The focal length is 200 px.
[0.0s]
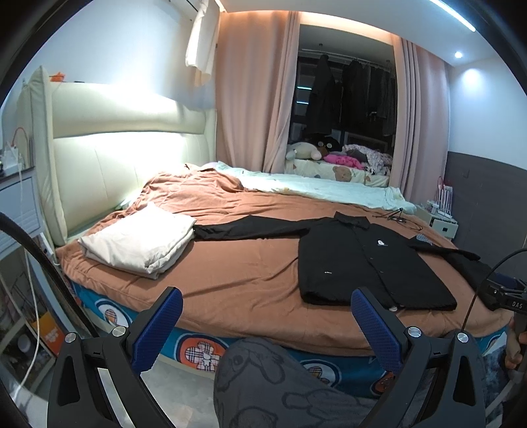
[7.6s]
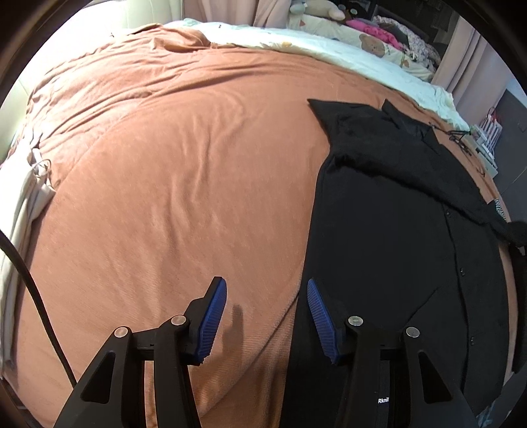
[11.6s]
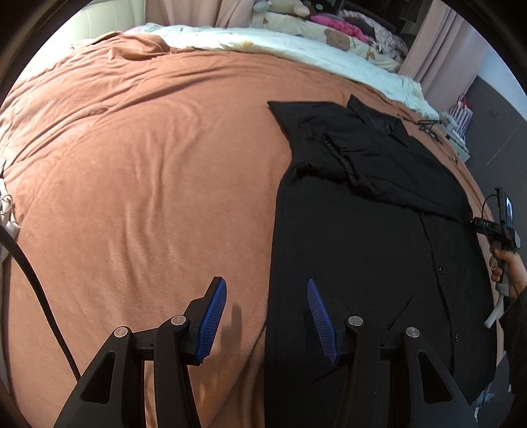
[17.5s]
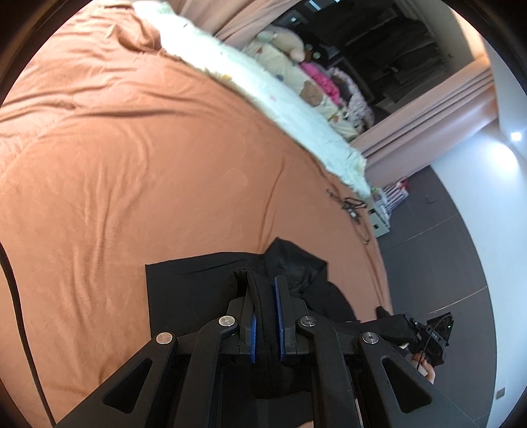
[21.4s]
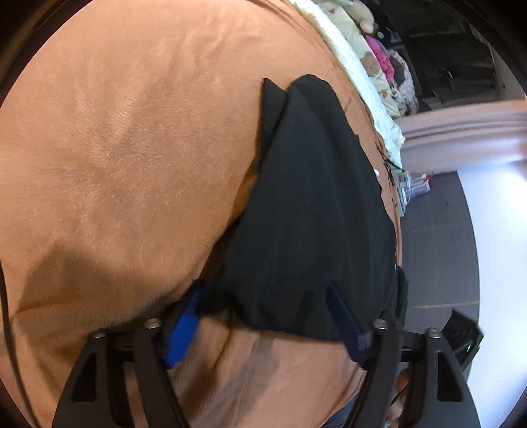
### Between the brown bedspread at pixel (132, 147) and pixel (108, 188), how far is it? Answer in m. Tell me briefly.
Looks like 0.03 metres.

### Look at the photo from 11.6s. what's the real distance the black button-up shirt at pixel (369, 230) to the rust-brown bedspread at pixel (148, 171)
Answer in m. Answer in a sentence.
That's roughly 0.28 metres.

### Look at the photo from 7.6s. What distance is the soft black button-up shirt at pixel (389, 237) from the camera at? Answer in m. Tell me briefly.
Close to 0.21 metres.

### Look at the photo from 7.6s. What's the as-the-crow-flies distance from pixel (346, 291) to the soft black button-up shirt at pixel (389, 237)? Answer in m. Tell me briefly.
Straight line: 0.09 metres.

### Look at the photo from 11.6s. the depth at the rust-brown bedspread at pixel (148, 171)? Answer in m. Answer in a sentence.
I'd estimate 0.22 metres.

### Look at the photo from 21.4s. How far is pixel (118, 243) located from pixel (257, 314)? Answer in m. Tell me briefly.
About 0.10 metres apart.

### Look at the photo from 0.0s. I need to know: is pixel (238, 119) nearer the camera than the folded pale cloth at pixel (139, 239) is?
No

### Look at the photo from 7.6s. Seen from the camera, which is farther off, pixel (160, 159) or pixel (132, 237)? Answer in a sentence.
Pixel (160, 159) lies farther out.

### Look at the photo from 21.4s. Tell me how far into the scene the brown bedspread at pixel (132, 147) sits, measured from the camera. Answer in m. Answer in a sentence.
The depth is 0.09 metres.

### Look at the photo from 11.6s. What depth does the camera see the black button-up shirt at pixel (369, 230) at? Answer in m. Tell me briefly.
0.23 metres.

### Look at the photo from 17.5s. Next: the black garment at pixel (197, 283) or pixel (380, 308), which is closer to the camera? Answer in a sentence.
The black garment at pixel (197, 283) is in front.

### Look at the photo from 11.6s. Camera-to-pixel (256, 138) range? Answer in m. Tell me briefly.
Looks like 0.29 metres.

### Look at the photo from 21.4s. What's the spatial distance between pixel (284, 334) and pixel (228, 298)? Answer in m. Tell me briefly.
0.08 metres

